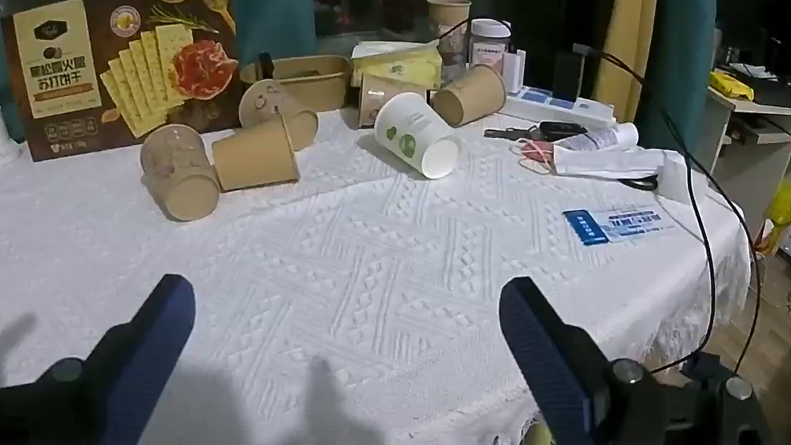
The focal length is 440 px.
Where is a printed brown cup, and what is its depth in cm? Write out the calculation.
Position in the image: (268, 101)
Edge pixels: (243, 97), (317, 129)
Span in pixels = √((317 − 243)² + (129 − 97)²) = 81 px
Actual span ≈ 10.3 cm
Distance from the camera = focal length × actual span ÷ span in pixels = 440 × 10.3 ÷ 81 = 56.0 cm
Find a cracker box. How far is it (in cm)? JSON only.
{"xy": [117, 49], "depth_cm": 50.5}
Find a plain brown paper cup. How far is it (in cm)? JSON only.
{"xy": [172, 155], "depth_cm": 40.0}
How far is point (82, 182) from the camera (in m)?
0.474
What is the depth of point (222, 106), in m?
0.587
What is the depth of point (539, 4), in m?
1.104
